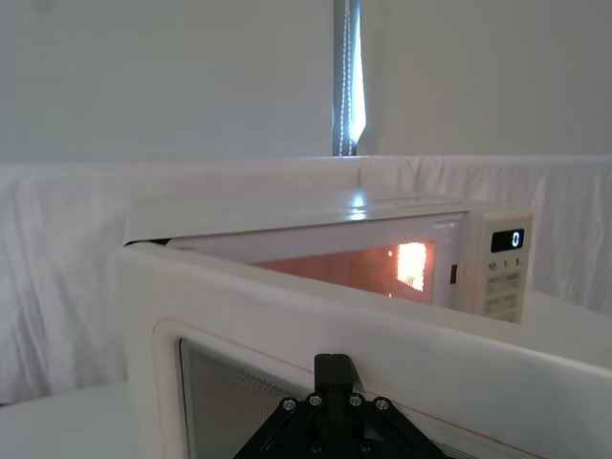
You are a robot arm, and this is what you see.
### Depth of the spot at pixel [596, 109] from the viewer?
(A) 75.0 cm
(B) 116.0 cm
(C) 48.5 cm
(B) 116.0 cm

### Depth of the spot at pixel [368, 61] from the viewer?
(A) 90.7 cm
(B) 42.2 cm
(A) 90.7 cm

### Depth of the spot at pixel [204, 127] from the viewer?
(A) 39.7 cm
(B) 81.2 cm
(B) 81.2 cm

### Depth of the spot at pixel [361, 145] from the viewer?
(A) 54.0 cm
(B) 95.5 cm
(B) 95.5 cm

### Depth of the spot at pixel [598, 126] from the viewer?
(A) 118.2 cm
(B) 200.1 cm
(A) 118.2 cm

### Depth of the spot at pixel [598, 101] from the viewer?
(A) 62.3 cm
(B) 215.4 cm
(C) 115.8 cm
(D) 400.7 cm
(C) 115.8 cm

